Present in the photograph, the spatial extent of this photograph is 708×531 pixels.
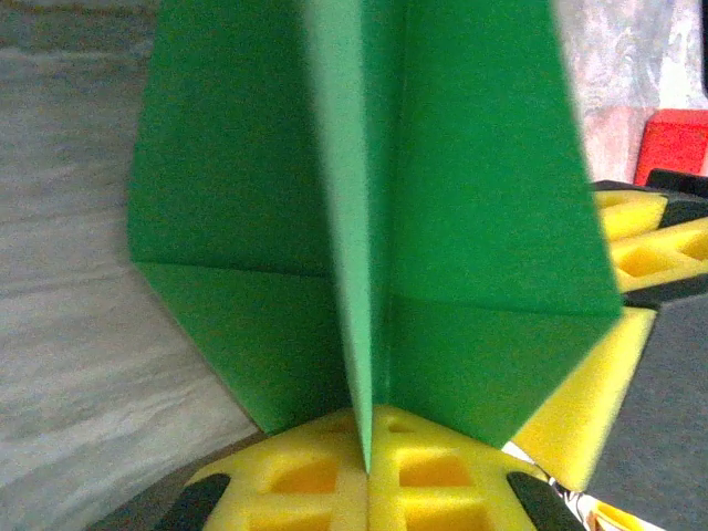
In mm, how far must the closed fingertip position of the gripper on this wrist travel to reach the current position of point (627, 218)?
75

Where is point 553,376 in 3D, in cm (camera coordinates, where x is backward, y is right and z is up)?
(-6.3, 2.9, -1.6)

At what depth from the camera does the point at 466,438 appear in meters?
0.073

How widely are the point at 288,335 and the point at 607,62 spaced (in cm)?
16.8

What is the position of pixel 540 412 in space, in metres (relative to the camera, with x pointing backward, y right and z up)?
(-0.075, 0.031, -0.025)

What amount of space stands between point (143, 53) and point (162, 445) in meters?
0.054

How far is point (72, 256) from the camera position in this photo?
4.9cm

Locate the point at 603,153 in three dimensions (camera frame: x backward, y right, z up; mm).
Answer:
(-190, 108, 50)

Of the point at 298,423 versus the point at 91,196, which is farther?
the point at 298,423

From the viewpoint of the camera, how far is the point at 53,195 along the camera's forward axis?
0.152 feet

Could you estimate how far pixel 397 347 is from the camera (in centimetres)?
7.1

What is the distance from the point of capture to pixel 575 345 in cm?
6.0

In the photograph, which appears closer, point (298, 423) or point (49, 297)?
point (49, 297)

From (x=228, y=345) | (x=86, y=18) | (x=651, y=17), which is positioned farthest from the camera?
(x=651, y=17)

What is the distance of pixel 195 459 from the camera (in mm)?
71

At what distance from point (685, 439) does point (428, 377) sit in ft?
0.140

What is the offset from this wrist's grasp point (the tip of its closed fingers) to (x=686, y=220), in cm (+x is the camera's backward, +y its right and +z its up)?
(-0.5, 7.4, 4.5)

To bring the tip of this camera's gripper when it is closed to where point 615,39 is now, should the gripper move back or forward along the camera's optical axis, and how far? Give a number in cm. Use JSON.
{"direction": "forward", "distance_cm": 6.8}

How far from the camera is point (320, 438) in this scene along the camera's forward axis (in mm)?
73

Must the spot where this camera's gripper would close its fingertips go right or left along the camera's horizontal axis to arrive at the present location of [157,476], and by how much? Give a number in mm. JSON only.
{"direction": "left", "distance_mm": 33}

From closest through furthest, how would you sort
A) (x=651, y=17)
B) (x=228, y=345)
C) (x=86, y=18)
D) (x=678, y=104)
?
(x=86, y=18)
(x=228, y=345)
(x=651, y=17)
(x=678, y=104)

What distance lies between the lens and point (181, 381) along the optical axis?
0.065 meters

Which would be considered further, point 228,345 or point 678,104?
point 678,104

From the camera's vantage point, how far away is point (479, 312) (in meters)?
0.062

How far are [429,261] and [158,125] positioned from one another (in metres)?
0.038

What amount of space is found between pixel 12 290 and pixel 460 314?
0.055 metres
